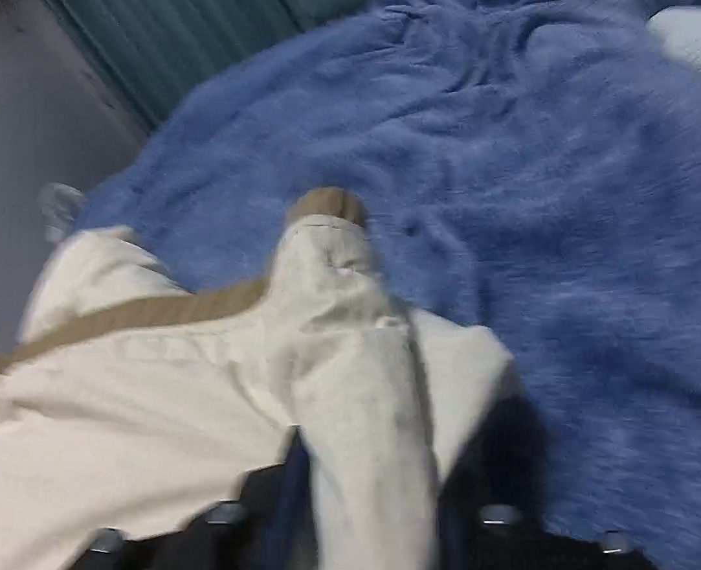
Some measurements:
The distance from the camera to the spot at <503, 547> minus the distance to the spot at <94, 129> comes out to -1.972 meters.
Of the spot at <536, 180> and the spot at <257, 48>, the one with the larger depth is the spot at <257, 48>.
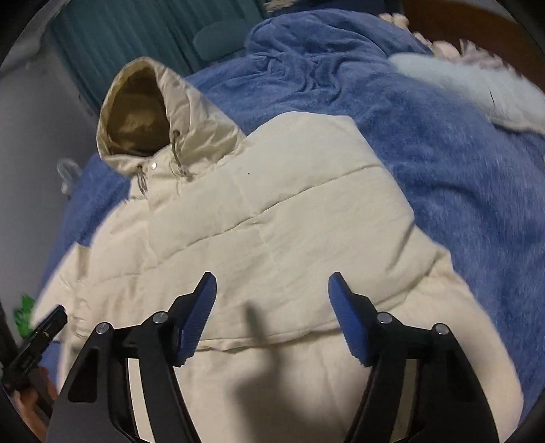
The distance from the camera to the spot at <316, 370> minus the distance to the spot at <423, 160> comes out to -0.082 meters.
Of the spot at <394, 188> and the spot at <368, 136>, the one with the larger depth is the spot at <368, 136>.
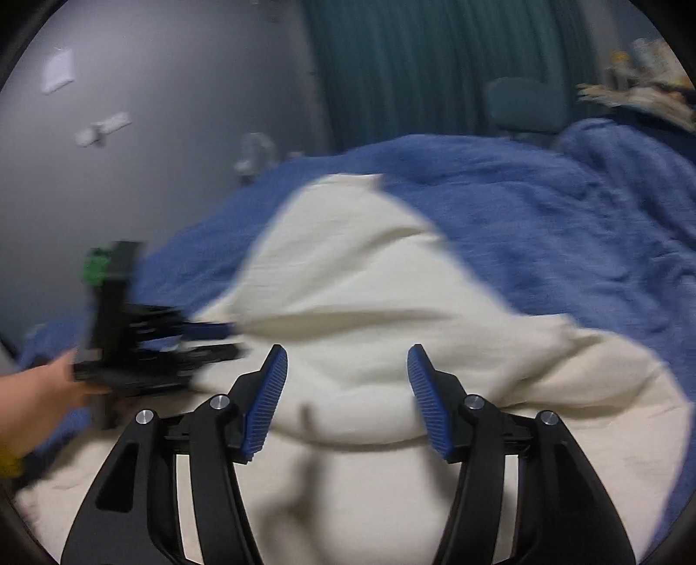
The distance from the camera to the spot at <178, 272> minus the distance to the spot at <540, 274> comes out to 0.217 meters.
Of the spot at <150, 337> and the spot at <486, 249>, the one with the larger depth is the spot at <486, 249>.
